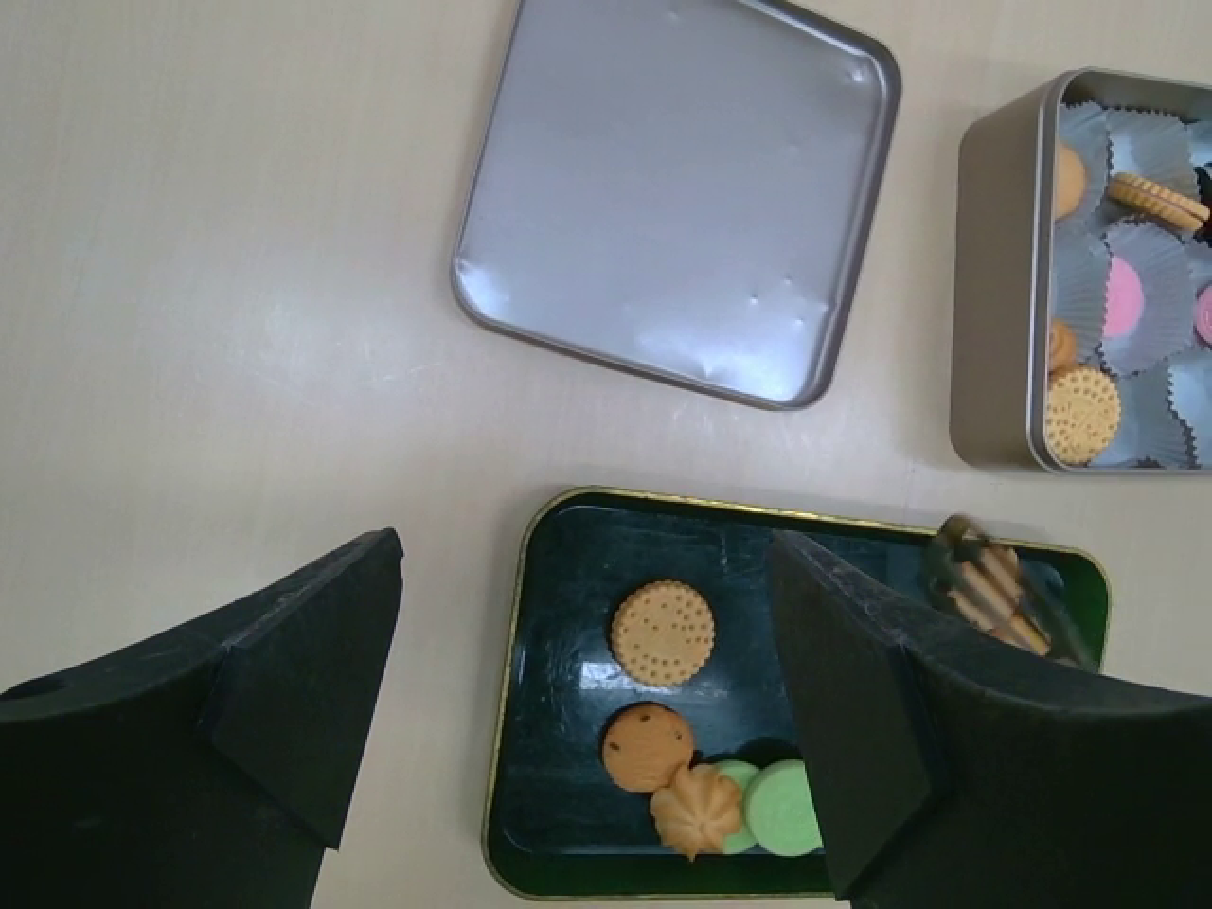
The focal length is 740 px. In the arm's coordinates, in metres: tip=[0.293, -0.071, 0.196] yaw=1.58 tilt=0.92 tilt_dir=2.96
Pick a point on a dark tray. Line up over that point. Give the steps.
Dark tray: pixel (565, 834)
Where the gripper would land: (496, 506)
Offset right in the picture ≈ 0.031 m
Offset up in the picture ≈ -0.152 m
Picture right, in the arm's axes = (cos(yaw), sin(yaw)) = (cos(1.58), sin(1.58)) = (-0.009, 1.000)
Picture up, in the arm's axes = (-sin(yaw), cos(yaw)) = (-1.000, -0.009)
Move = offset right × picture right + offset up × picture up = 0.031 × (-0.009, 1.000) + (-0.152) × (-1.000, -0.009) = (0.152, 0.032) m
Goal = tip + move = (0.293, -0.071) + (0.152, 0.032) = (0.445, -0.039) m
Length of the move = √(0.152² + 0.032²) = 0.155 m
Lined up already (within 0.02 m)? 0.155 ≥ 0.02, so no
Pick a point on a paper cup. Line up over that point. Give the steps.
Paper cup: pixel (1163, 332)
Where the gripper would land: (496, 506)
Offset right in the picture ≈ 0.348 m
Offset up in the picture ≈ 0.088 m
Picture right, in the arm's axes = (cos(yaw), sin(yaw)) = (cos(1.58), sin(1.58)) = (-0.009, 1.000)
Picture up, in the arm's axes = (-sin(yaw), cos(yaw)) = (-1.000, -0.009)
Move = offset right × picture right + offset up × picture up = 0.348 × (-0.009, 1.000) + 0.088 × (-1.000, -0.009) = (-0.091, 0.347) m
Goal = tip + move = (0.293, -0.071) + (-0.091, 0.347) = (0.202, 0.276) m
Length of the move = √((-0.091)² + 0.347²) = 0.359 m
Lined up already (within 0.02 m)? 0.359 ≥ 0.02, so no
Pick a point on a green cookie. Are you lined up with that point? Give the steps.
Green cookie: pixel (781, 815)
Where the gripper would land: (496, 506)
Offset right in the picture ≈ 0.129 m
Offset up in the picture ≈ -0.145 m
Picture right, in the arm's axes = (cos(yaw), sin(yaw)) = (cos(1.58), sin(1.58)) = (-0.009, 1.000)
Picture up, in the arm's axes = (-sin(yaw), cos(yaw)) = (-1.000, -0.009)
Move = offset right × picture right + offset up × picture up = 0.129 × (-0.009, 1.000) + (-0.145) × (-1.000, -0.009) = (0.144, 0.130) m
Goal = tip + move = (0.293, -0.071) + (0.144, 0.130) = (0.437, 0.059) m
Length of the move = √(0.144² + 0.130²) = 0.194 m
Lined up (within 0.02 m)? 0.194 ≥ 0.02, so no
